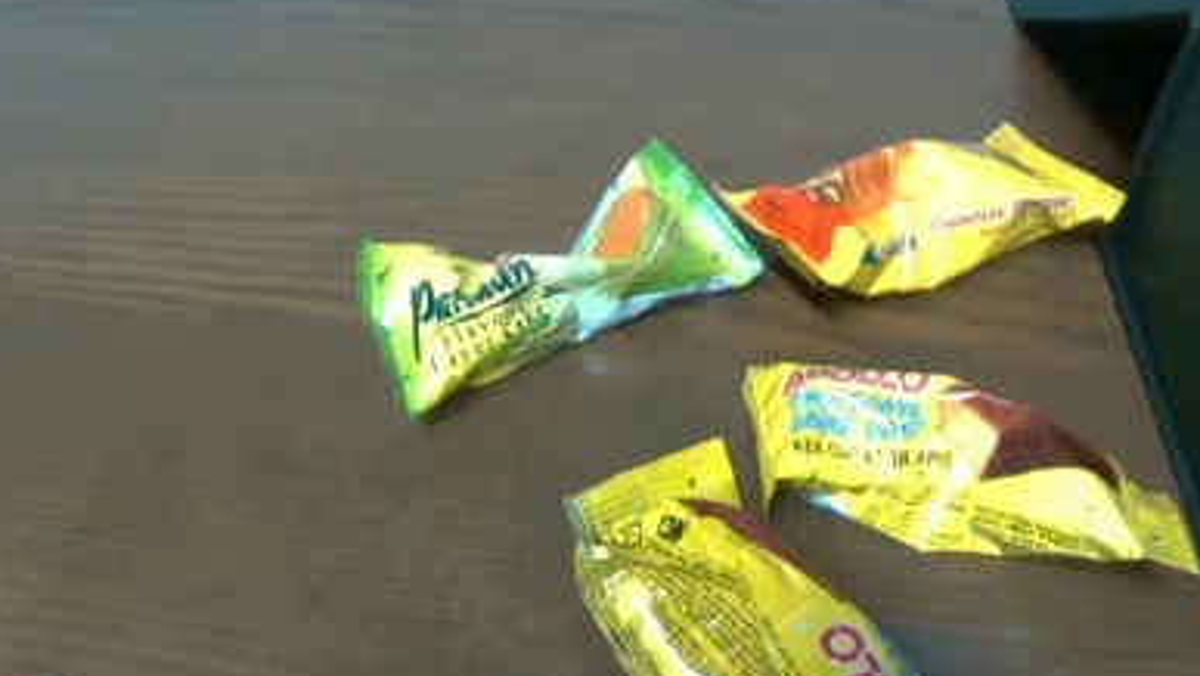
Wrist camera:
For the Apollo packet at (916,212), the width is 4.4 centimetres.
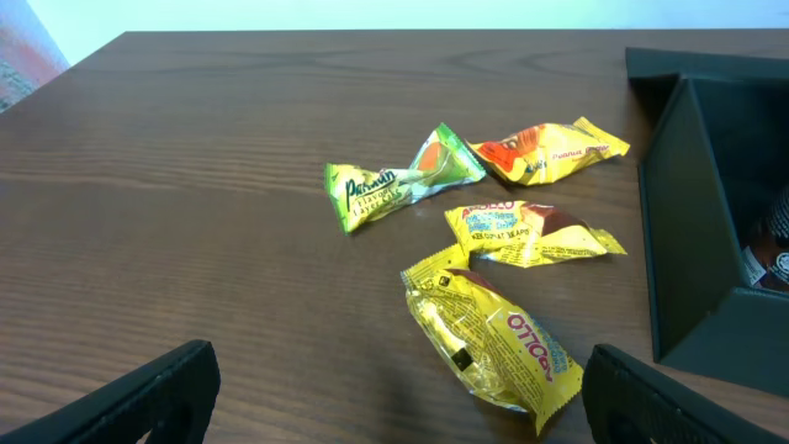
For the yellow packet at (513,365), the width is 5.0 centimetres.
